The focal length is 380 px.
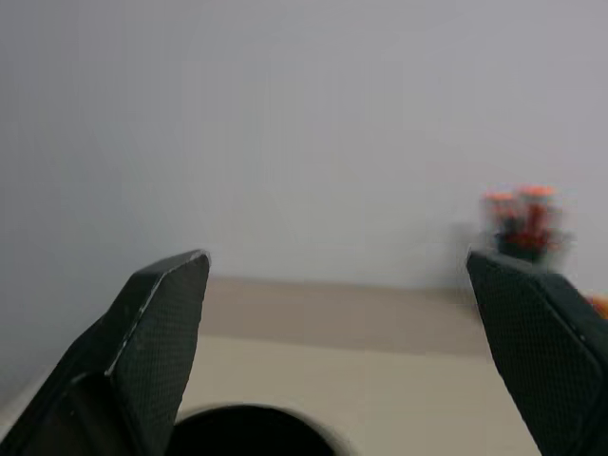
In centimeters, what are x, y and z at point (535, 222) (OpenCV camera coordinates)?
(28.1, -0.9, 45.0)

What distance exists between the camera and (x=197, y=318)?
9.2cm

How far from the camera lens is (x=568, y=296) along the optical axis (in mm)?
68

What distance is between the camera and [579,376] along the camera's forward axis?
0.198ft

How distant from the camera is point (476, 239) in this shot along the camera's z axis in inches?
22.06

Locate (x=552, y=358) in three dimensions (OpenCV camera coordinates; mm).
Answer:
(45, 23, 66)

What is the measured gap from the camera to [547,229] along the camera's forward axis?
1.478 ft

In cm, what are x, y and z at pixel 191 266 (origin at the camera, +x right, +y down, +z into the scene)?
(-2.7, 0.9, 8.9)

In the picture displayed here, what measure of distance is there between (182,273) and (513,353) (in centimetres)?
7.4

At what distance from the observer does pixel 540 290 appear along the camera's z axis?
70 mm

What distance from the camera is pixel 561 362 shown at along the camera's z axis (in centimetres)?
6.4

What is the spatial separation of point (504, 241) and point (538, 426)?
1.442 feet

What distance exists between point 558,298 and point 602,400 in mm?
17

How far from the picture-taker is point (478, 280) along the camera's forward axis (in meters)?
0.097

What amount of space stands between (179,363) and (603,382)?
76mm

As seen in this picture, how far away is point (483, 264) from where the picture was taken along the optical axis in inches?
3.72
